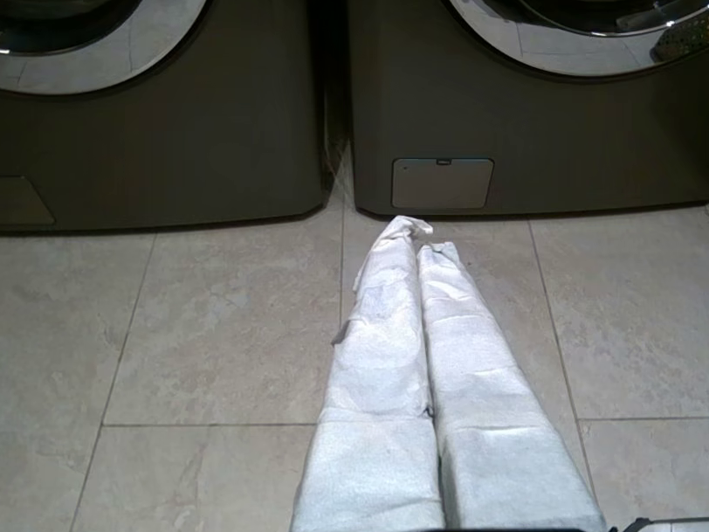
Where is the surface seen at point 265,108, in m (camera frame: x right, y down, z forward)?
(-0.132, -0.231, 0.838)

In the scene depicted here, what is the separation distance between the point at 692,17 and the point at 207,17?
0.634 m

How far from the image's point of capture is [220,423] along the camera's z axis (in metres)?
0.794

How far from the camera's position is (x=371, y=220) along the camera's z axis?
3.399ft

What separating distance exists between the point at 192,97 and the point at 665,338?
2.620ft

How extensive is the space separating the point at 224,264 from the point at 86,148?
0.278m

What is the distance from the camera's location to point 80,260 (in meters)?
0.982

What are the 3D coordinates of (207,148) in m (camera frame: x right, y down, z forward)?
(-0.228, -0.183, 0.882)

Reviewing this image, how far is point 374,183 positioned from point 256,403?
411 mm

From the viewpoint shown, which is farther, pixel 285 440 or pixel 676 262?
pixel 676 262

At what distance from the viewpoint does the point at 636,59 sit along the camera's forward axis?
782 mm

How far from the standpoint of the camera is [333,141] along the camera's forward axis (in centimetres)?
102.1

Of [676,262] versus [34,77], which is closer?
[34,77]

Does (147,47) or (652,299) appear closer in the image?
(147,47)

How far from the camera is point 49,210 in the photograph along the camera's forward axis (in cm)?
95.5

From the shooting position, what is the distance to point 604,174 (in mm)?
944

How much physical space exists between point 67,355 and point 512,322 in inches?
27.31

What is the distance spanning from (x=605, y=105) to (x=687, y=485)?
54.4 cm

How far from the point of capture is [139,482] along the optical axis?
2.441ft

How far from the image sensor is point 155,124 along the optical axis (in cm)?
83.8

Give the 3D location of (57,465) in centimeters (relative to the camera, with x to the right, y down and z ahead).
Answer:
(-40.6, 27.2, 76.2)
